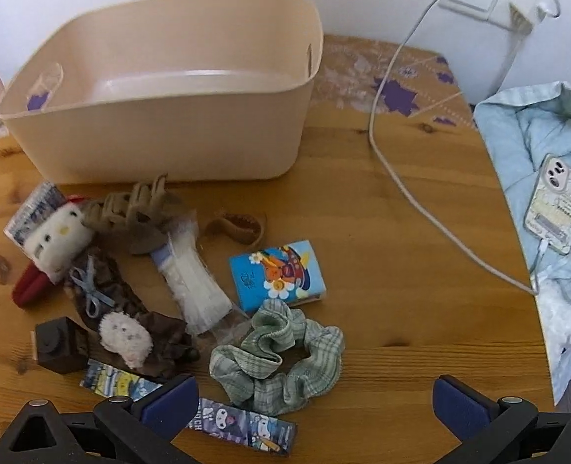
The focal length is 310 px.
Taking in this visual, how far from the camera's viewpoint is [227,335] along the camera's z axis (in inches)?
8.34

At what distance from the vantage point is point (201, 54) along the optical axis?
33.7 centimetres

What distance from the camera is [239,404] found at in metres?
0.185

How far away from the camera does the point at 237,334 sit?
0.212m

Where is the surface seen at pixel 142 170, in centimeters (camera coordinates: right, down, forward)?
(-13.1, -6.0, 25.4)

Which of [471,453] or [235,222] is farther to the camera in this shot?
[235,222]

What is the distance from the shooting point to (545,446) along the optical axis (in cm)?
4.8

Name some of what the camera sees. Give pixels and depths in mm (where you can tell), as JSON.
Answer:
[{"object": "tissue pack", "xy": [195, 282]}, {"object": "empty beige bin", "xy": [165, 143]}, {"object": "white cable", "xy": [405, 190]}, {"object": "blue cartoon pack", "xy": [279, 277], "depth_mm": 227}, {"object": "green checked scrunchie", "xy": [277, 361]}, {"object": "phone", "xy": [554, 202]}]

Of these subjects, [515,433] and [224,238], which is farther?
[224,238]

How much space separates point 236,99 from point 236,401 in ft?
0.660

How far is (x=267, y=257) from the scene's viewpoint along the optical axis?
234 millimetres

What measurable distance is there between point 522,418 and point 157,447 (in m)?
0.102

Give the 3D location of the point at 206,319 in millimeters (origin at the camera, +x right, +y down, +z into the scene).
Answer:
(-58, 62, 211)

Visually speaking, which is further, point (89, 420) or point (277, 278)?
point (277, 278)

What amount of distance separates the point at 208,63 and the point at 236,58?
3.8 cm

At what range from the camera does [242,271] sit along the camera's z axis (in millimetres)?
229

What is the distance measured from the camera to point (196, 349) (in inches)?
8.13

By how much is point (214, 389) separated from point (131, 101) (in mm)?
214
